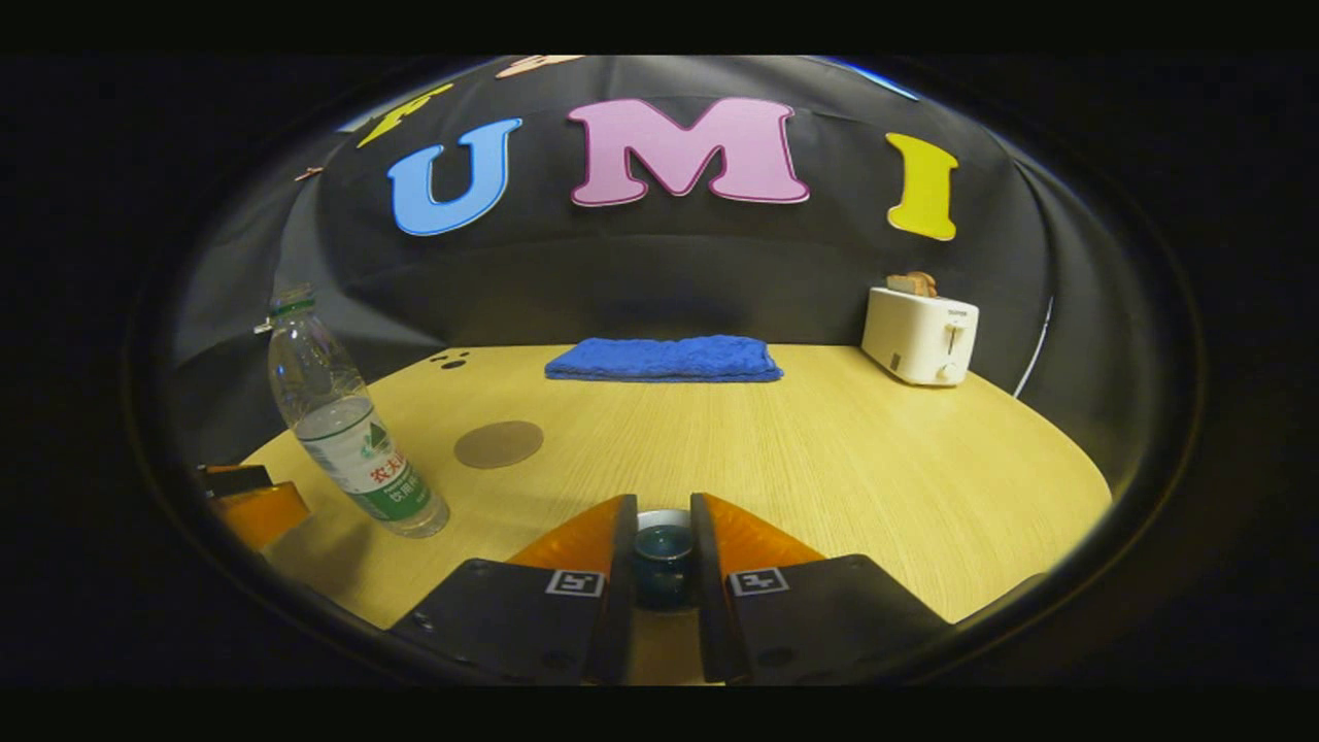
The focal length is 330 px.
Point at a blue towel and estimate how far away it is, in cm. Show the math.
Pixel: (721, 357)
Edges: (555, 358), (771, 358)
Apparent size = 771 - 555 = 216 px
Physical size ≈ 35.4 cm
Depth = focal length × physical size / apparent size = 330 × 35.4 / 216 = 54.1 cm
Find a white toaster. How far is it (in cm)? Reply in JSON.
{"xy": [918, 341], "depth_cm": 37.4}
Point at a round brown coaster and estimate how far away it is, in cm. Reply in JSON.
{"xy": [497, 444], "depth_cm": 31.9}
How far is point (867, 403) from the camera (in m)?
0.371
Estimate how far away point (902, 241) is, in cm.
45.2
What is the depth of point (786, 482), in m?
0.247
